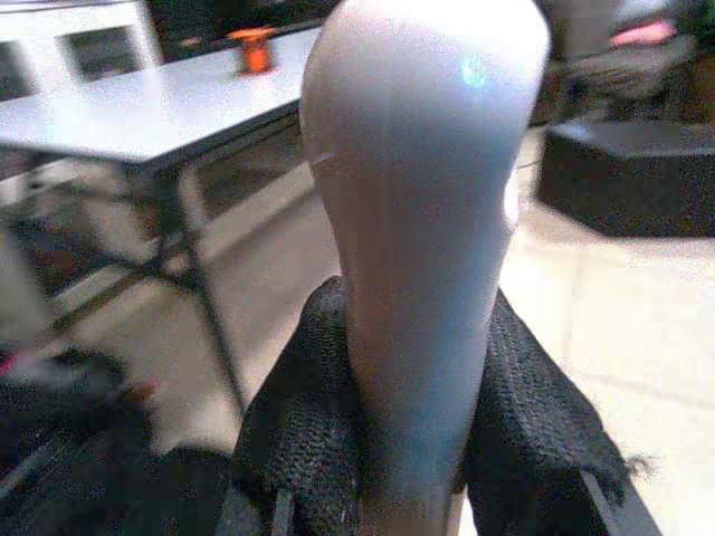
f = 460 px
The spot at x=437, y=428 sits 6 centimetres from the camera.
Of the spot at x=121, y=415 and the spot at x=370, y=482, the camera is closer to the spot at x=370, y=482.
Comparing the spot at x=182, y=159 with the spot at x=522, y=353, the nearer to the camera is the spot at x=522, y=353.
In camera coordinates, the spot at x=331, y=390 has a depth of 6 centimetres.
